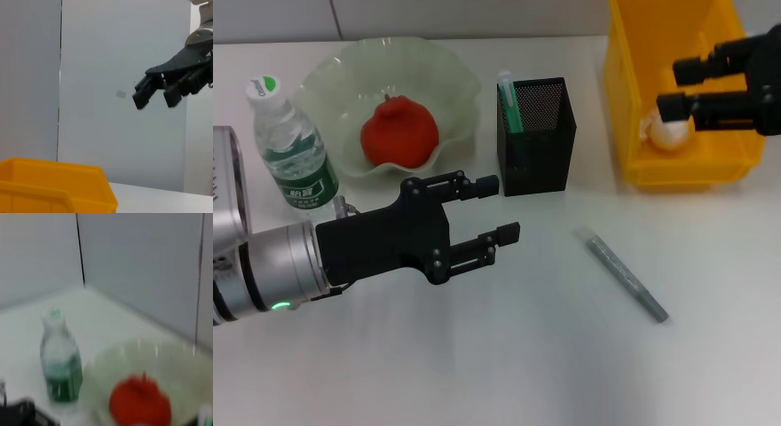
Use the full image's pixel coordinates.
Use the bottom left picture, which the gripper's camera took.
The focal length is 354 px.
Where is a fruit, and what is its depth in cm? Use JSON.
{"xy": [141, 403], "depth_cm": 49.5}
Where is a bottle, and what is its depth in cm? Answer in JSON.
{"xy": [59, 363], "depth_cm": 50.8}
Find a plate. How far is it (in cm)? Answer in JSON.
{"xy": [189, 370], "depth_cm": 57.8}
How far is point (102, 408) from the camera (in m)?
0.518
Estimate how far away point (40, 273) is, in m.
0.934
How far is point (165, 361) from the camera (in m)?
0.609
